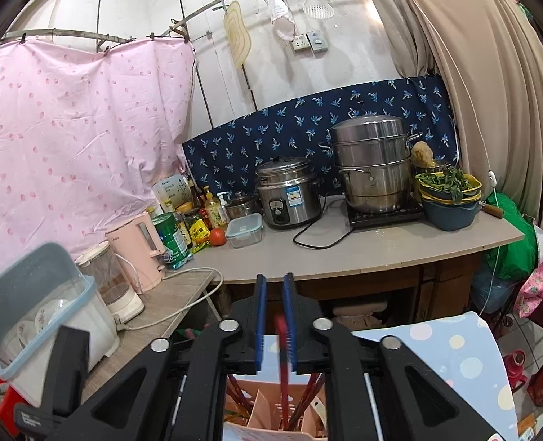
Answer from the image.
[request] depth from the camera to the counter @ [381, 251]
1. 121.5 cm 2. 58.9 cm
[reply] 2
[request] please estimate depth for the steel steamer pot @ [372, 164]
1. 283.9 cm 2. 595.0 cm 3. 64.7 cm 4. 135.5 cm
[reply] 3
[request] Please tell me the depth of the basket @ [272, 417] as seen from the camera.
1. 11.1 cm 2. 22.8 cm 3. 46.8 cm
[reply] 2
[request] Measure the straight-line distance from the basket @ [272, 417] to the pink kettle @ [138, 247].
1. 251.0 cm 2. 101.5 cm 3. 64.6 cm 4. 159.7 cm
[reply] 3
